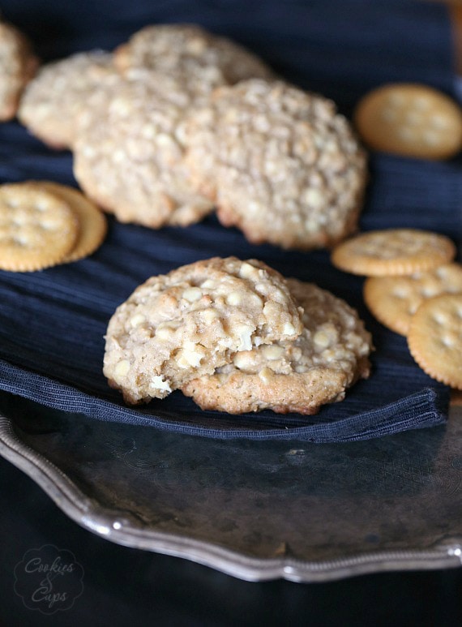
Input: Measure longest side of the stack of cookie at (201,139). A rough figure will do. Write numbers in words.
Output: Fourteen centimetres
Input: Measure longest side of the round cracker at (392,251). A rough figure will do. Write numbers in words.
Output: Five centimetres
